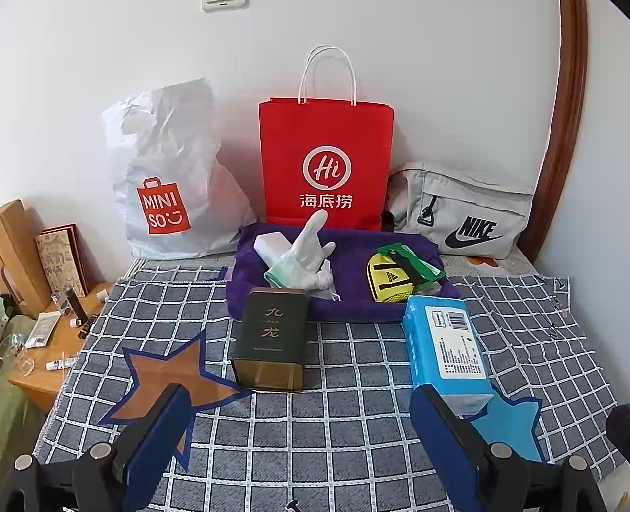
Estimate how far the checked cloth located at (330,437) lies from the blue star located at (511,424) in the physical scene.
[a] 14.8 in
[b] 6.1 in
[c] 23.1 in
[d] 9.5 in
[d]
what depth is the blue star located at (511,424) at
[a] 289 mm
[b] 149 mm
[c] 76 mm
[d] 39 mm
[a]
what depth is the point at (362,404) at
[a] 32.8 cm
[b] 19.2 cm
[a]
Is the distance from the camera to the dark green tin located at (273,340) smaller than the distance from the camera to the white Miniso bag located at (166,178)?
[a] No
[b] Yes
[b]
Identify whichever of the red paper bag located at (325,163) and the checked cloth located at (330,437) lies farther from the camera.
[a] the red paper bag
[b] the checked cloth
[a]
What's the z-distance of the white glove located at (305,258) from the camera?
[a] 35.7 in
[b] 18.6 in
[b]
